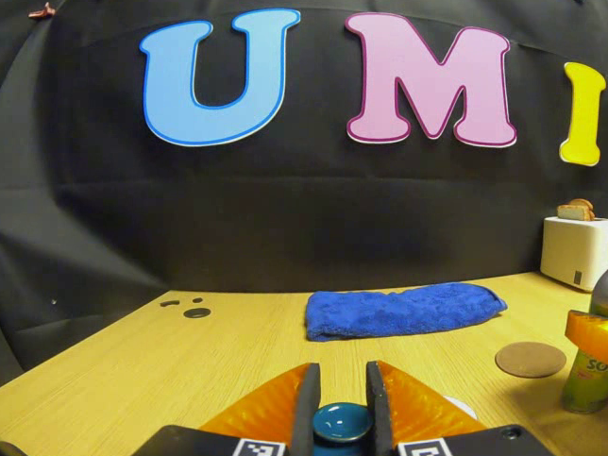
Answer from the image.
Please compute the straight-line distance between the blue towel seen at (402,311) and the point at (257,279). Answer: I get 32.3 cm.
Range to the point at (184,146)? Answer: Somewhere near 53.8 cm.
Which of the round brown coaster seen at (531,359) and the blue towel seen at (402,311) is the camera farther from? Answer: The blue towel.
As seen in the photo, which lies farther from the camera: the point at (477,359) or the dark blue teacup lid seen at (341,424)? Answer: My answer is the point at (477,359).
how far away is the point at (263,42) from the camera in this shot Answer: It's about 47.7 cm away.
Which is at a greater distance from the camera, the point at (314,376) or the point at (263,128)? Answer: I think the point at (263,128).
